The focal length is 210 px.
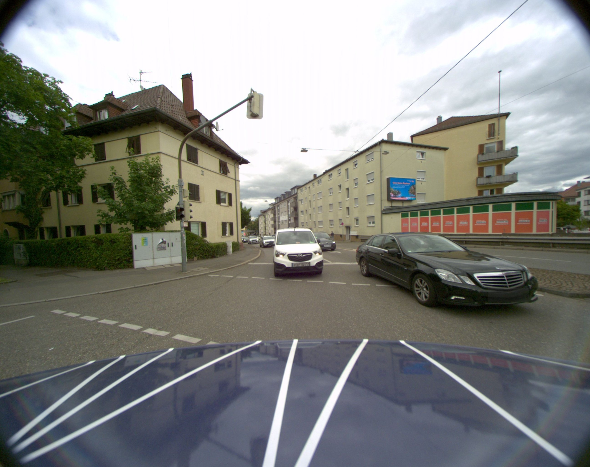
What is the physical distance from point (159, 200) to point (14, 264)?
15198 mm

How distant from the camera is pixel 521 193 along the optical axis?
14589 mm

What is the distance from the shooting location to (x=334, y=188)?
3674 cm

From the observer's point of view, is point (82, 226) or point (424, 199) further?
point (424, 199)

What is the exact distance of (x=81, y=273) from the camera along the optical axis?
9597mm

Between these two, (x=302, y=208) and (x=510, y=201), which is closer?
(x=510, y=201)

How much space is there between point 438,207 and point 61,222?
31934 mm

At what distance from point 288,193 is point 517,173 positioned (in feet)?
168

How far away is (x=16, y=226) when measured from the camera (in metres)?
18.5

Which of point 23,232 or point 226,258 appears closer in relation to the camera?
point 226,258

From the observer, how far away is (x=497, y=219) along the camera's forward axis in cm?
1524

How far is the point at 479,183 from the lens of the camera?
85.8 ft

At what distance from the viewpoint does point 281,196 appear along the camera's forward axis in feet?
249

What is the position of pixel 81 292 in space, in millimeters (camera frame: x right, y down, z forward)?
(-7030, 1846, 6787)

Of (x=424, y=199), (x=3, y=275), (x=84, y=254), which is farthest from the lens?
(x=424, y=199)

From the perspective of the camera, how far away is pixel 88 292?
6.73 metres

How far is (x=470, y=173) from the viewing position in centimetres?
2719

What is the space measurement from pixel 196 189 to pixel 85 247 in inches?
315

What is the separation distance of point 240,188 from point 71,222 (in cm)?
1369

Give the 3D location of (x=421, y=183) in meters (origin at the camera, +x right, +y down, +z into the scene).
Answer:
(16.57, -6.85, 27.28)

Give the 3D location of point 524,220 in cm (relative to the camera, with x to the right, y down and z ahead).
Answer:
(1603, -108, 1456)

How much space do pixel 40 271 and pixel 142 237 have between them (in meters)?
6.83

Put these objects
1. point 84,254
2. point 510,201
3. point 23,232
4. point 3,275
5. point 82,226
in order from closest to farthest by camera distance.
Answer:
point 84,254 → point 3,275 → point 510,201 → point 82,226 → point 23,232
